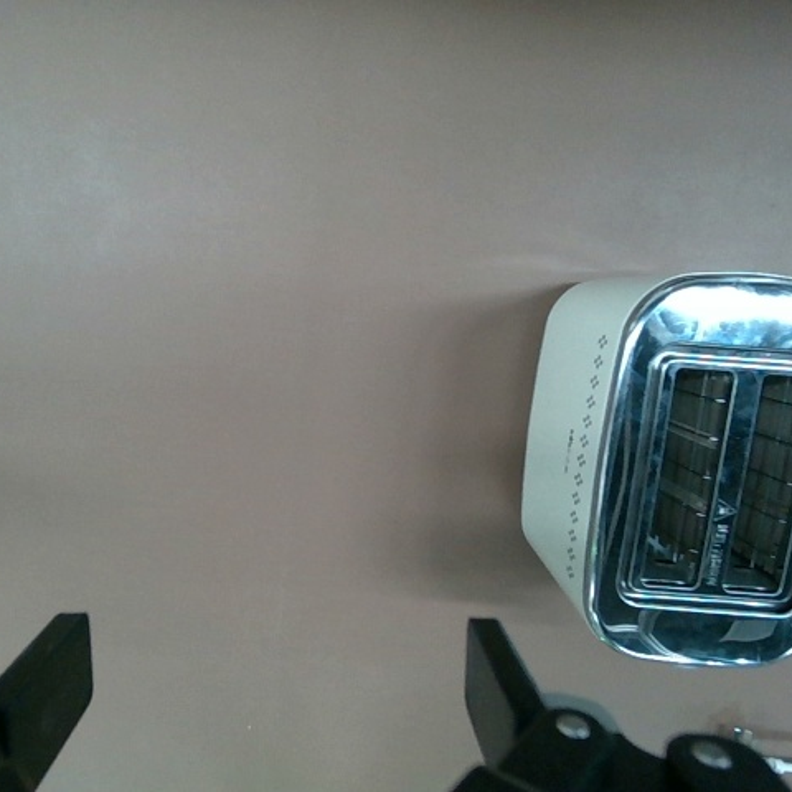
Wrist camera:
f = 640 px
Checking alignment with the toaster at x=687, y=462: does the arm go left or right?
The answer is right.
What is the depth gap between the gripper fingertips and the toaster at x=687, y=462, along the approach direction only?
10.0 in in the pointing direction.
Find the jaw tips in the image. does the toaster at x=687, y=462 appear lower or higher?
In the image, the toaster at x=687, y=462 appears higher than the jaw tips.
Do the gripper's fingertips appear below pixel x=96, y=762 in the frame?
No.
